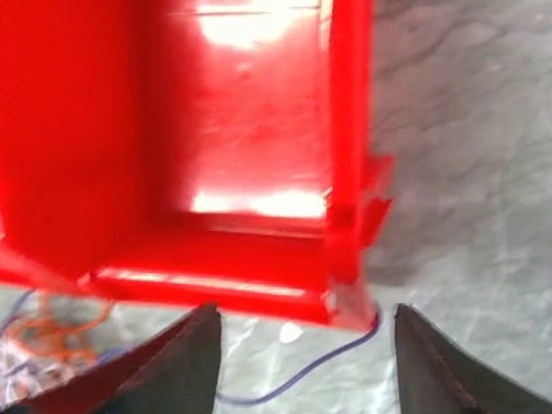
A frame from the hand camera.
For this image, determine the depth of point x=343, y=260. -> 16.0 centimetres
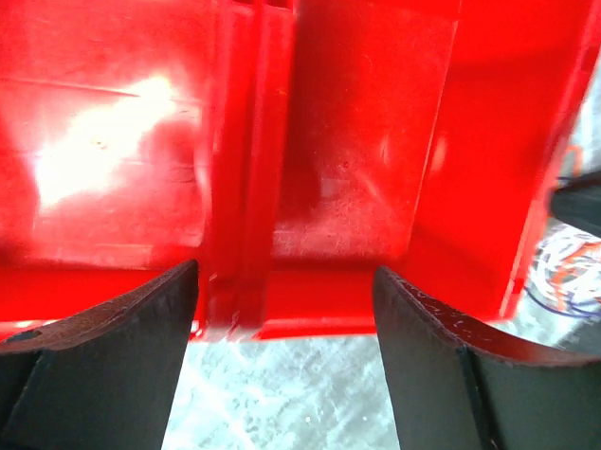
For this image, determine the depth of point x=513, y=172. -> 16.0 centimetres
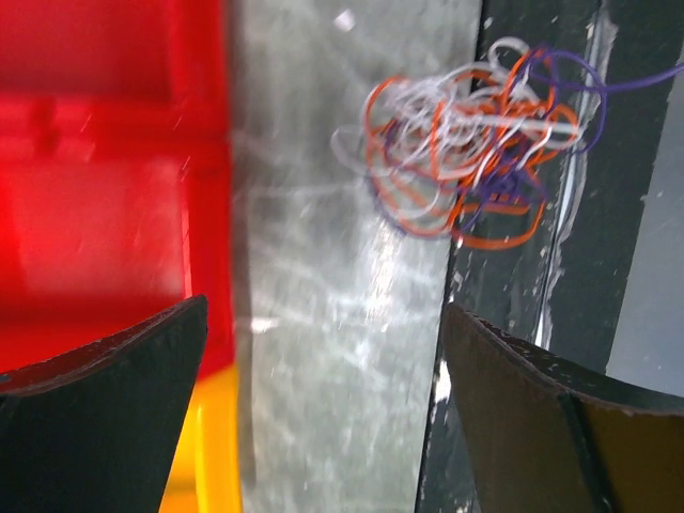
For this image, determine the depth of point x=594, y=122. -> 24.0 centimetres
